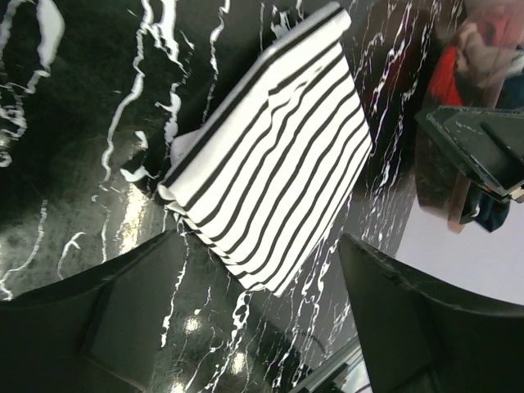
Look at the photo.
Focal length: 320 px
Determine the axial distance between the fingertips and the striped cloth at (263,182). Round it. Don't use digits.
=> Eight centimetres.
